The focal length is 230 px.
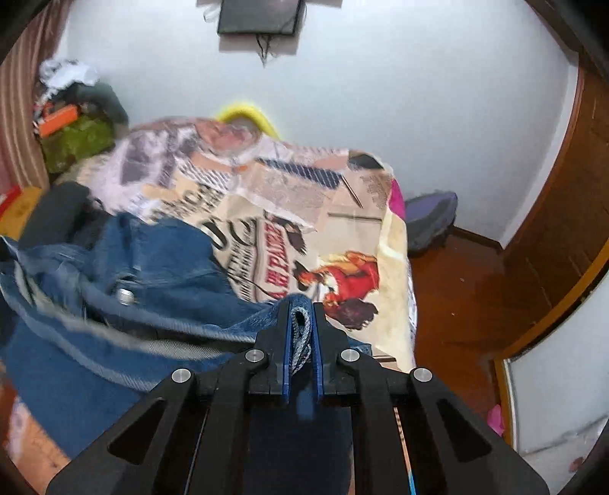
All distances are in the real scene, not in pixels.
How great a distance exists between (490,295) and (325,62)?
5.404 feet

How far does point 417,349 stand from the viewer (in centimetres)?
81.6

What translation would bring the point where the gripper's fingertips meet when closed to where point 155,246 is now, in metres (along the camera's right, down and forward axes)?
(-0.151, -0.043, 0.090)

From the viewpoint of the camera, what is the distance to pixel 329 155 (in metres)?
0.533

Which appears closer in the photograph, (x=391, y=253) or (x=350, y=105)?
(x=391, y=253)

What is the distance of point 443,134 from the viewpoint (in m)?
1.016

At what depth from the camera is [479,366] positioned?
2.509 ft

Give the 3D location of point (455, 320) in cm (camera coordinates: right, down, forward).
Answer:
(79.5, 33.8, 94.6)

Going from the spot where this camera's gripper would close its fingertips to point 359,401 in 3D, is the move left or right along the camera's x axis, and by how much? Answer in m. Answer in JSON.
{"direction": "right", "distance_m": 0.017}

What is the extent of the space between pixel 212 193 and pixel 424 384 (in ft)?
1.527

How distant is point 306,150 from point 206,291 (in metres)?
0.444

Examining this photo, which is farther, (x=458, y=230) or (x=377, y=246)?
(x=458, y=230)

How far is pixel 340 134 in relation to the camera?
1146mm

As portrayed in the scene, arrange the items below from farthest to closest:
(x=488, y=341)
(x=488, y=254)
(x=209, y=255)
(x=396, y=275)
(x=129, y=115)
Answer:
(x=488, y=254) → (x=129, y=115) → (x=488, y=341) → (x=396, y=275) → (x=209, y=255)

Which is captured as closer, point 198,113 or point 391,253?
point 391,253

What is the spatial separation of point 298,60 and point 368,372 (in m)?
1.267

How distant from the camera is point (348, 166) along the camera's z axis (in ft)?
1.714

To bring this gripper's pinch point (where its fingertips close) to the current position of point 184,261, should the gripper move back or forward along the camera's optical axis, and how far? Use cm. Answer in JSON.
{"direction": "forward", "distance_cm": 8.1}

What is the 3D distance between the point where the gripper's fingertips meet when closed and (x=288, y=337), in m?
0.042

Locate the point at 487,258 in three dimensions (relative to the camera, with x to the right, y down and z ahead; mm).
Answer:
(1477, 42, 1382)

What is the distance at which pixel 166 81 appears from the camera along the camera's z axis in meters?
0.930

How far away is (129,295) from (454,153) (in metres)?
1.558

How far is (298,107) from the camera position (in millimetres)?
1060

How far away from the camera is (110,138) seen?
43.48 inches

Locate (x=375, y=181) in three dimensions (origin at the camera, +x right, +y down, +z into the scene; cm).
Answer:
(19.2, -17.3, 53.1)

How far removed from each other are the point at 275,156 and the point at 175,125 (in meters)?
0.293

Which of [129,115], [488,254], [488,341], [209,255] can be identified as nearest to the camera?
[209,255]
